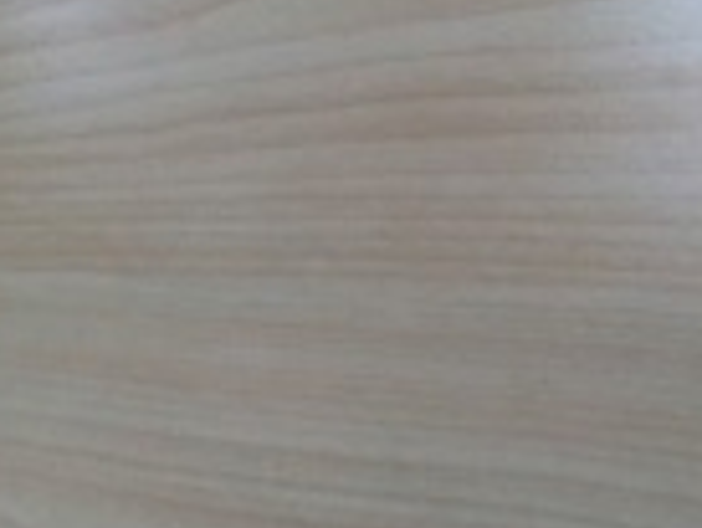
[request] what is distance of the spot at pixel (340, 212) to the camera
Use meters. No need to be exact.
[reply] 0.18 m
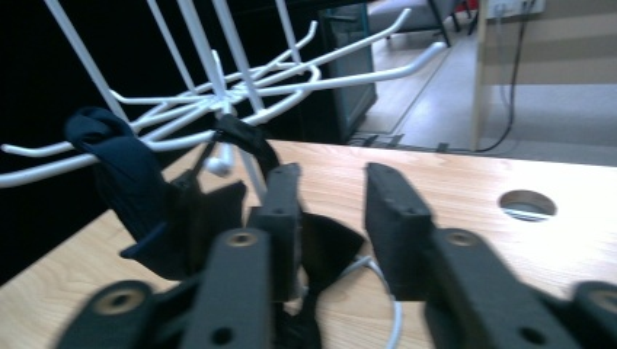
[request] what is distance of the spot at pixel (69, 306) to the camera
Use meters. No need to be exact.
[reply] 0.35 m
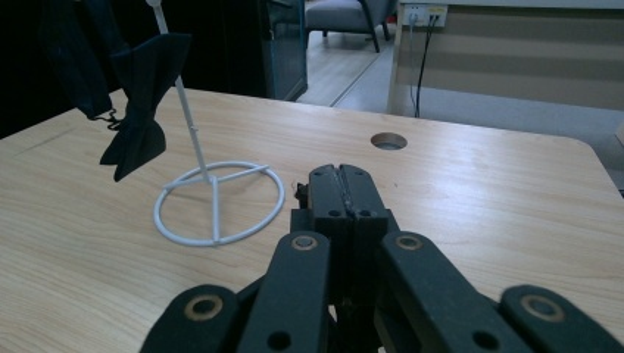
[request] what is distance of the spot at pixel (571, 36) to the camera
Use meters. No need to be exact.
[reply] 1.16 m
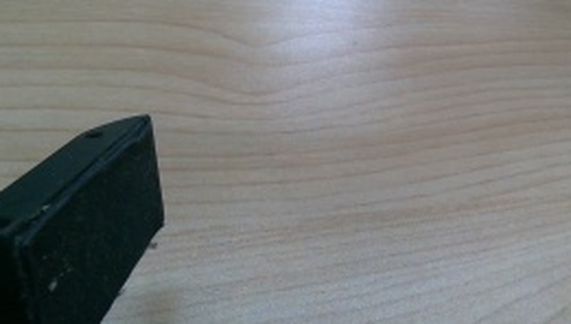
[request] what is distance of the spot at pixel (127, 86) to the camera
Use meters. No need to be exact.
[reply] 0.15 m
